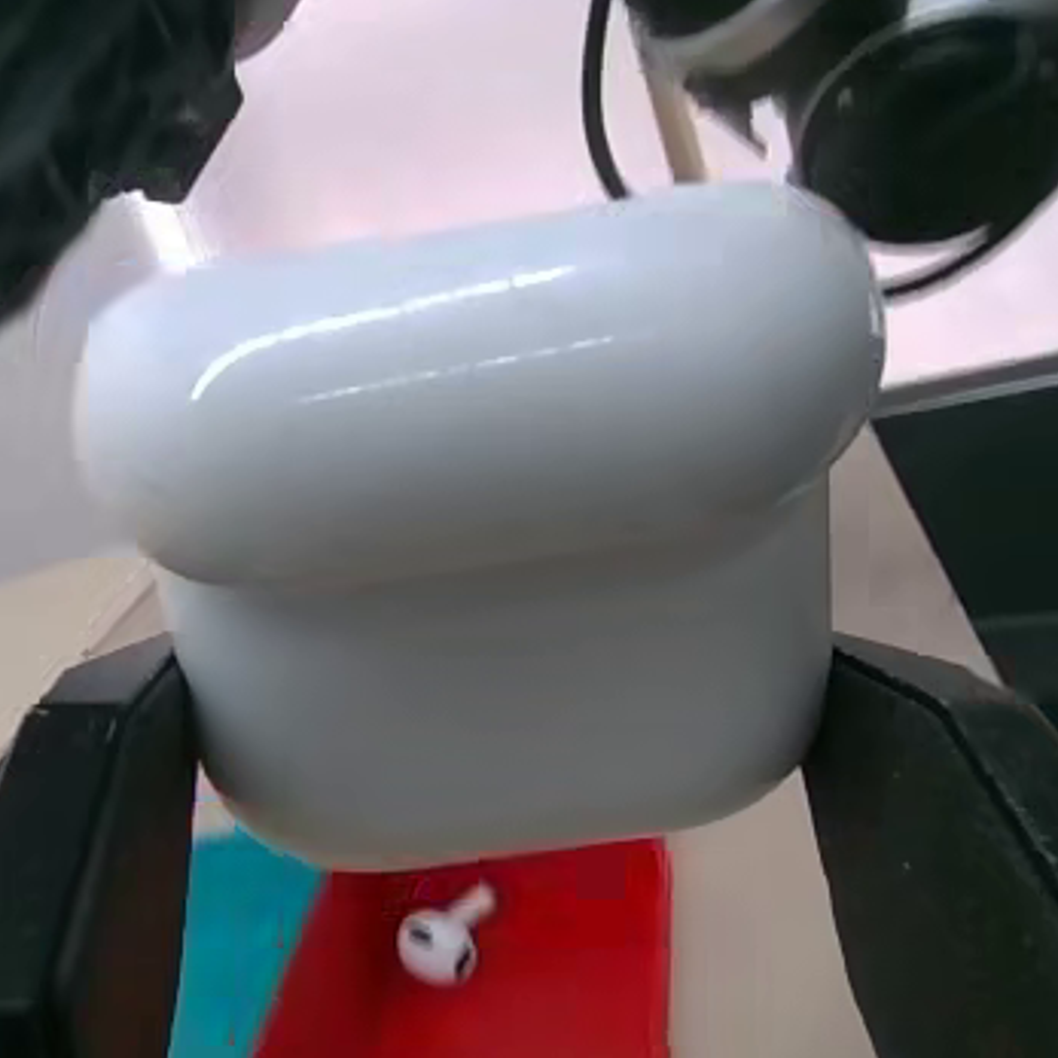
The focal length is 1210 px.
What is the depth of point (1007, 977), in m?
0.065
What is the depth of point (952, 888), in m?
0.072
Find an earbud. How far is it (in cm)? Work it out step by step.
Position in the image: (437, 949)
Endpoints: (440, 911), (469, 978)
Size in pixels = sqrt((469 - 440)^2 + (978 - 911)^2) = 73 px
Actual size: about 1.6 cm
Distance from the camera = focal length * actual size / size in pixels = 1210 * 1.6 / 73 = 26.5 cm
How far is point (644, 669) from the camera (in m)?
0.085
